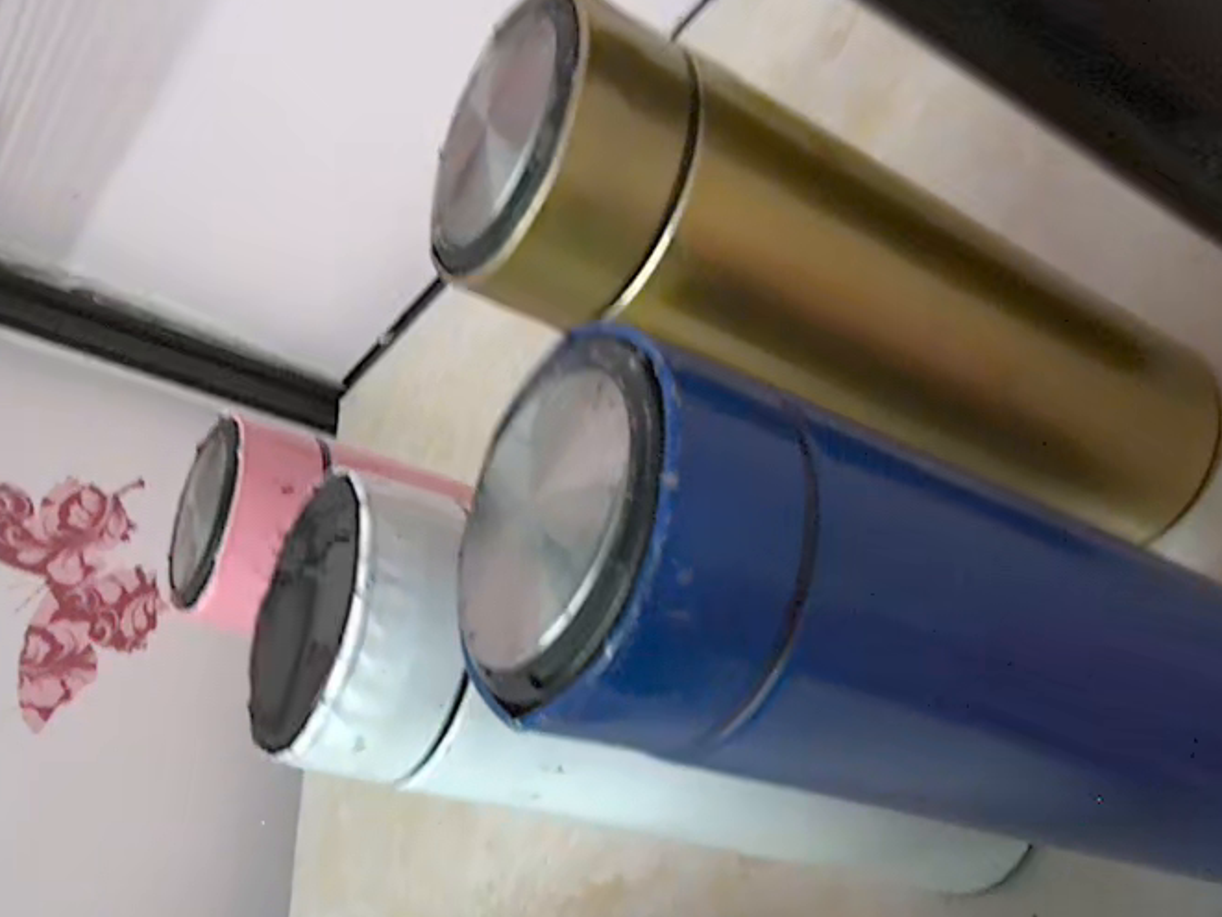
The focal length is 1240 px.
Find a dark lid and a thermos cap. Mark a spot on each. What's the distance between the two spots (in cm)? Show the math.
Dark lid: pixel (317, 566), depth ≈ 27.8 cm
Thermos cap: pixel (562, 505), depth ≈ 19.6 cm
Offset in the image plane ≈ 5.8 cm
Depth offset = 27.8 − 19.6 = 8.2 cm
Distance = √(offset in the image plane² + depth offset²) = √(5.8² + 8.2²) = 10.0 cm
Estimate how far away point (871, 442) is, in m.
0.21
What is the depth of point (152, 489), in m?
0.93
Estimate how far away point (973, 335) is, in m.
0.30
